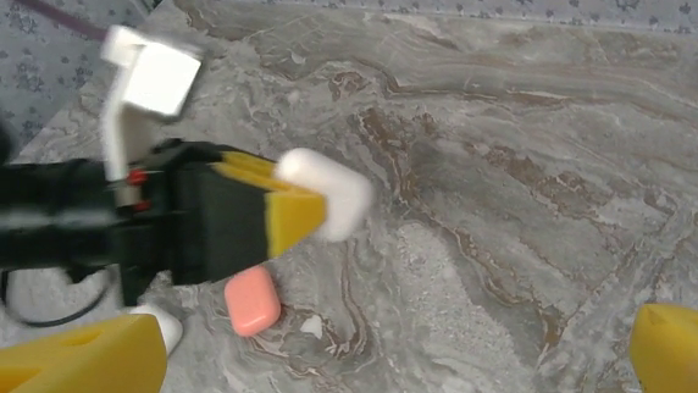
sideways offset of the pink case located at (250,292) from fingertips	left by 129 mm
TCP approach offset of the pink case	257 mm
